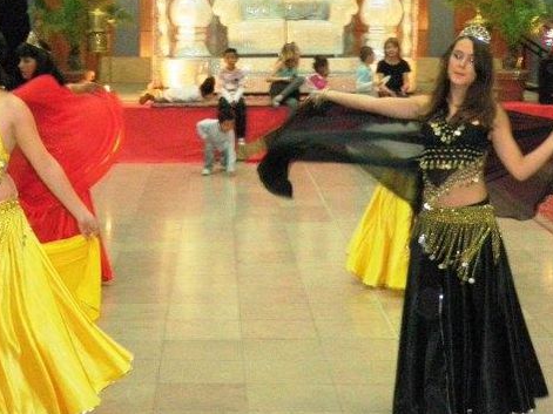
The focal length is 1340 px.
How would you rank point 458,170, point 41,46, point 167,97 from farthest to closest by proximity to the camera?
point 167,97, point 41,46, point 458,170

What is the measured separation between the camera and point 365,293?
7.20 m

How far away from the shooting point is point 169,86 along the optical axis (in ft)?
52.4

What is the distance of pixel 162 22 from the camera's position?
16267 mm

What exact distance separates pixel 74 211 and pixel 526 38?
12092 mm

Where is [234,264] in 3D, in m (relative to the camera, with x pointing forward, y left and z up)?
(7.96, 0.25, -0.34)

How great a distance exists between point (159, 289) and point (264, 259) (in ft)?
3.28

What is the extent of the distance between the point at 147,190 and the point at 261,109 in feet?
12.1

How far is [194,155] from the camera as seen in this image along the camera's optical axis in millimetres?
13311

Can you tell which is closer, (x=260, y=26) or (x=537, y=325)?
(x=537, y=325)

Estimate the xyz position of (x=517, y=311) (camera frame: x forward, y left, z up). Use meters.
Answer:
(4.89, -0.86, -0.37)

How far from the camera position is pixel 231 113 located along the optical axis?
39.7 feet

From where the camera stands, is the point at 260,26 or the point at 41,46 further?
the point at 260,26

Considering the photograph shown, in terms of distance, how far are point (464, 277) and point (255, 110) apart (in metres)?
9.76

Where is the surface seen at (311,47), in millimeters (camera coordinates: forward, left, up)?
(16406, -431, 1953)

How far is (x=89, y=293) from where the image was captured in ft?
20.9

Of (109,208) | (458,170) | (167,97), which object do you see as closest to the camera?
(458,170)

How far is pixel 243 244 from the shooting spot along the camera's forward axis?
28.2 feet

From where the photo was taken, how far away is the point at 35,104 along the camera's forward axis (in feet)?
17.9

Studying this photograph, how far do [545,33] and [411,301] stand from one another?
438 inches

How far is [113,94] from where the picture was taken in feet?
20.6

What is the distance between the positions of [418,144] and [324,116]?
391 mm

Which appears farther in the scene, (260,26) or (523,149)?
(260,26)
